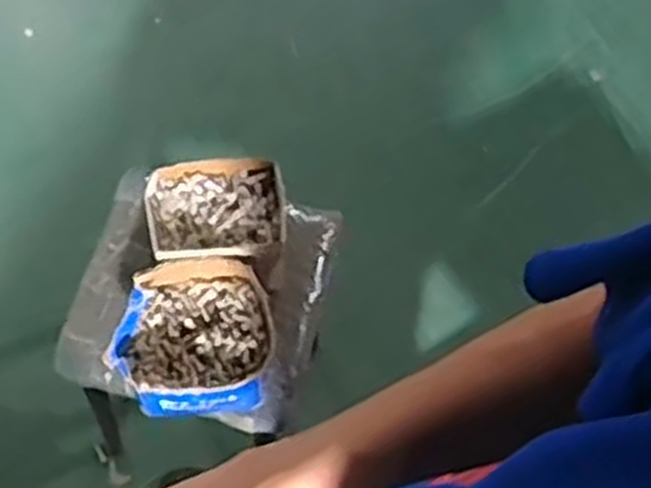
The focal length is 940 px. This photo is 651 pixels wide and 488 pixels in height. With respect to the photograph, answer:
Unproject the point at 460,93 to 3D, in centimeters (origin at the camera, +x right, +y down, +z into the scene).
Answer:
(25.0, -27.8, 173.3)

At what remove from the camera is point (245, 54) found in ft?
5.73

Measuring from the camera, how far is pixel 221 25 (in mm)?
1723

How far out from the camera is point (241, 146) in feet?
5.70

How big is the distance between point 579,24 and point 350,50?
1.382ft

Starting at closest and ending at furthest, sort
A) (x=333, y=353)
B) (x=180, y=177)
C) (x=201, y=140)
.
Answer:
1. (x=180, y=177)
2. (x=333, y=353)
3. (x=201, y=140)

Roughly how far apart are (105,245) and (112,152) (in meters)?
0.56

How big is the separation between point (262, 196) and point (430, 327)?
0.64 m

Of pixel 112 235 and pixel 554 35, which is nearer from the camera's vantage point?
pixel 112 235

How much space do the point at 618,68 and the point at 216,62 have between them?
73.2cm

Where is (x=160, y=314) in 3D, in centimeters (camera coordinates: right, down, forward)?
(-17.3, 7.4, 98.7)

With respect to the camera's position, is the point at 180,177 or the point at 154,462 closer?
the point at 180,177

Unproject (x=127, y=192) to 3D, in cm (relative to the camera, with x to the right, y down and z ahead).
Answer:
(-23.7, -6.1, 112.1)

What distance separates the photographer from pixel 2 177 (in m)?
1.56

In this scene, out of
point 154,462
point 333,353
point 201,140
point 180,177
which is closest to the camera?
point 180,177

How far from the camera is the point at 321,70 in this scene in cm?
175.0

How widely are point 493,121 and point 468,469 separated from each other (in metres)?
1.32

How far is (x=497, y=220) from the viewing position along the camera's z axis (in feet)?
5.80

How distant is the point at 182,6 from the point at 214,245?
85.4cm

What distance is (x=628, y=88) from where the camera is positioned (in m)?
1.70

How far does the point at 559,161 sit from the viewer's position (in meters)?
1.71

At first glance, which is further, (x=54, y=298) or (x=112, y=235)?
(x=54, y=298)

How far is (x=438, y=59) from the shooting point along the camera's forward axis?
1738 millimetres
